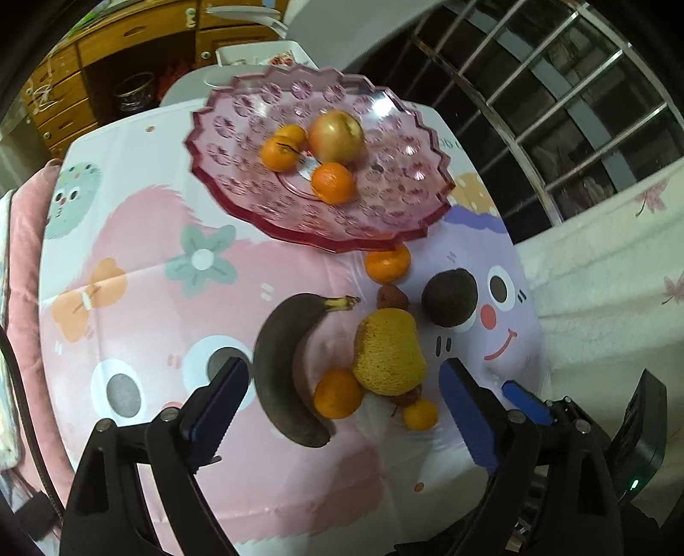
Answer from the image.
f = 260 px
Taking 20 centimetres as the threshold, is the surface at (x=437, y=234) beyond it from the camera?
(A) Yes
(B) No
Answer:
A
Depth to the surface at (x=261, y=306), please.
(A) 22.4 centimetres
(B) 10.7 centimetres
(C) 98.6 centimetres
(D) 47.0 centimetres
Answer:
A
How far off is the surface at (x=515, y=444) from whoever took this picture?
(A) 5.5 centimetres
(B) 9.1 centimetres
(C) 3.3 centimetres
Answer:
A
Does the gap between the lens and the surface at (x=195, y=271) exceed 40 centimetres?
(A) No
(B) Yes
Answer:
A
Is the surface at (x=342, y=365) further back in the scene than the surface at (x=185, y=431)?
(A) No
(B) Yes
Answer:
B
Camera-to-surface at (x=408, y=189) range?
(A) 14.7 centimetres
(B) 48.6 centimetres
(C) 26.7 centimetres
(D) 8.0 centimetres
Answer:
C
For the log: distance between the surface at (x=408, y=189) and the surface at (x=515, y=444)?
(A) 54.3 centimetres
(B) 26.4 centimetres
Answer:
B
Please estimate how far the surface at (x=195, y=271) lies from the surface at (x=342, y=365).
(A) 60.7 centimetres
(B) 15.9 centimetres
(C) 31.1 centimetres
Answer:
B
